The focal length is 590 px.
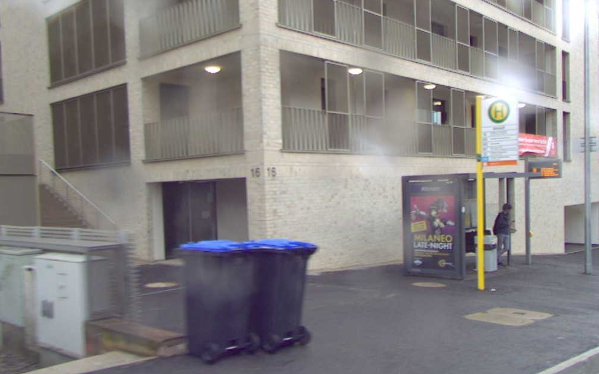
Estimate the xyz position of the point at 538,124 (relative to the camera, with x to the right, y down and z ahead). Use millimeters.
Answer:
(10547, -2627, 26999)

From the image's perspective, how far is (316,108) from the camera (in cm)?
1789

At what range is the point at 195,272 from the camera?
5475 millimetres

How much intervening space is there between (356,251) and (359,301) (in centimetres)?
706

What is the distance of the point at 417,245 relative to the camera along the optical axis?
48.4 feet

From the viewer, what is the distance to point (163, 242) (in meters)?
21.2

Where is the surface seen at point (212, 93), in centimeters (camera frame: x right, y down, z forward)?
(-279, -285, 1893)

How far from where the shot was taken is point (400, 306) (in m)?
8.90

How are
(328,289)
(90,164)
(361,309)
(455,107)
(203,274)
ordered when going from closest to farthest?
1. (203,274)
2. (361,309)
3. (328,289)
4. (90,164)
5. (455,107)

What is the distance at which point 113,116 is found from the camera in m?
18.0

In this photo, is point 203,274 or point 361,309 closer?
point 203,274

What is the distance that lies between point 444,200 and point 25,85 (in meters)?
16.0

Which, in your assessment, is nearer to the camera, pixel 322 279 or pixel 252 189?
pixel 322 279

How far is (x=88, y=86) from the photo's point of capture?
18.8 metres

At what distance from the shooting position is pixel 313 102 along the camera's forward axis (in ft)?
58.5

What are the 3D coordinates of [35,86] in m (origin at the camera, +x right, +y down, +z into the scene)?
(-9.61, -3.52, 21.27)

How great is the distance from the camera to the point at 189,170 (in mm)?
15627

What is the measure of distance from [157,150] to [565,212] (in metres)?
21.5

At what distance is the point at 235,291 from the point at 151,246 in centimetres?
1220

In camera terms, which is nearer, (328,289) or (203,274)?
(203,274)

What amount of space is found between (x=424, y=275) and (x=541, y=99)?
16073 mm

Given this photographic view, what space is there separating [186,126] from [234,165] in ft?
7.08

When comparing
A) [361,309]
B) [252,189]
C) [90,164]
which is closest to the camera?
[361,309]
